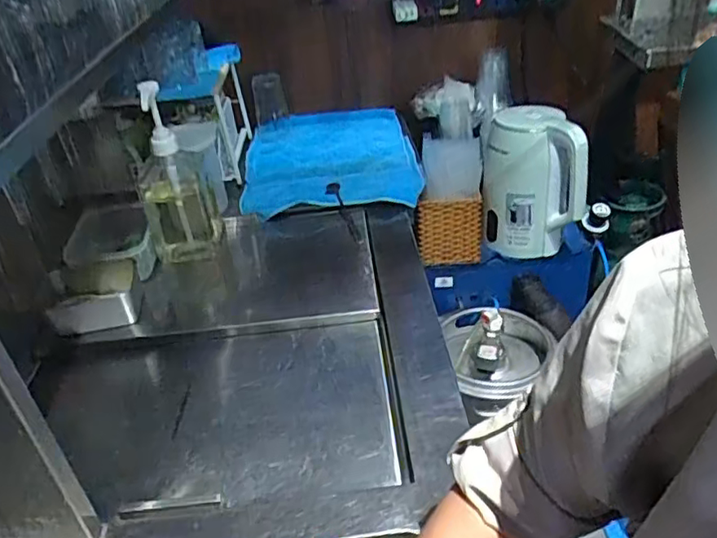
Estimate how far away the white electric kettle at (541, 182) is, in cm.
116.3
